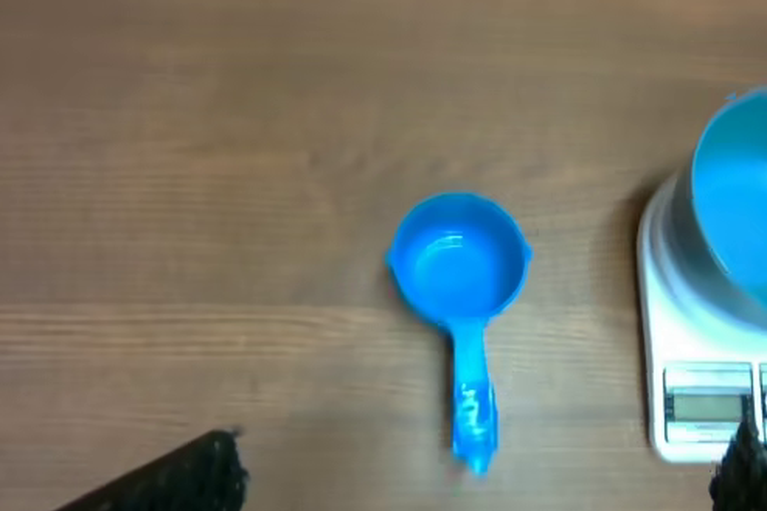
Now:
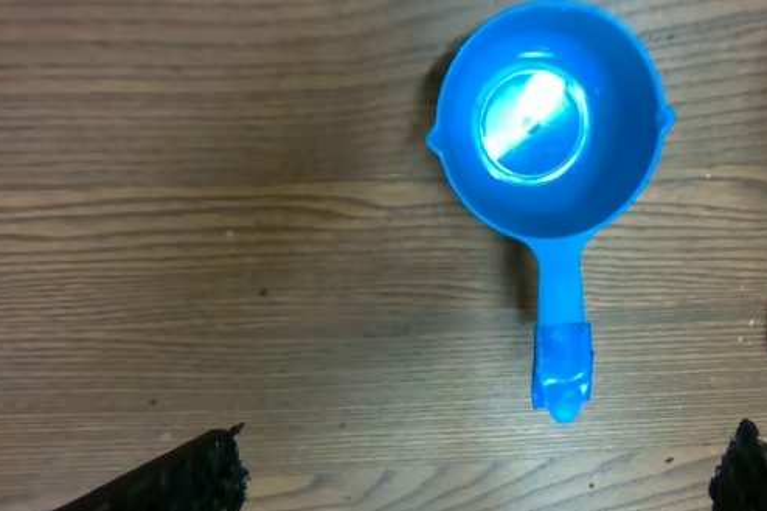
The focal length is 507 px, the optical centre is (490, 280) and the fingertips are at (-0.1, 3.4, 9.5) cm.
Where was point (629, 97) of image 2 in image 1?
[505, 242]
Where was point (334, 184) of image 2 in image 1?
[324, 307]
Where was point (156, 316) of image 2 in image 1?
[168, 399]
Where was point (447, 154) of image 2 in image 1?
[399, 265]
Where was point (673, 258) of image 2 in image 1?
[561, 367]
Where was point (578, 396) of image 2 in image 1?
[488, 444]
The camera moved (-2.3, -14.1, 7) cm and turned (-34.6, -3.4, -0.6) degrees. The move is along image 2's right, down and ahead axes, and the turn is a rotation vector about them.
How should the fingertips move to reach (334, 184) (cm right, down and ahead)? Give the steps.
Same point in image 1: (324, 307)
Lens distortion: small
With the camera's turn undone = (324, 307) rotated by (34.6, 3.4, 0.6) degrees = (334, -31)
Parallax in y = -31 - 184 = -215 px
Pixels from centre = -31 - 280 = -311 px
Depth = (focal length × move down - pixels from centre × move ahead) / parallax = (507 × (-14.1) - (-311) × 7) / (-215) = (-7148.7 - (-2177)) / (-215) = -4971.7 / (-215) = 23.1 cm
Right of the camera = (x - centre x) × depth / focal length = (334 - 490) × 23.1 / 507 = -7.1 cm
Down from the camera = (y - centre y) × depth / focal length = (184 - 280) × 23.1 / 507 = -4.4 cm
From the fingertips = (right, down, depth) - fingertips = (-7.1, -4.4, 23.1) - (-0.1, 3.4, 9.5) = (-7.0, -7.8, 13.6) cm
Would closing now pinch that exact spot? no
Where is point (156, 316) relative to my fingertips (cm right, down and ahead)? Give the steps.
Same point in image 1: (168, 399)
Lens distortion: small
With the camera's turn undone = (168, 399) rotated by (34.6, 3.4, 0.6) degrees = (196, 79)
Parallax in y = 79 - 316 = -237 px
Pixels from centre = 79 - 280 = -201 px
Depth = (focal length × move down - pixels from centre × move ahead) / parallax = (507 × (-14.1) - (-201) × 7) / (-237) = (-7148.7 - (-1407)) / (-237) = -5741.7 / (-237) = 24.2 cm
Right of the camera ≈ -16.2 cm
Down from the camera ≈ 1.7 cm
From the fingertips = (right, down, depth) - fingertips = (-16.2, 1.7, 24.2) - (-0.1, 3.4, 9.5) = (-16.1, -1.7, 14.7) cm
Would closing now pinch that exact spot? no
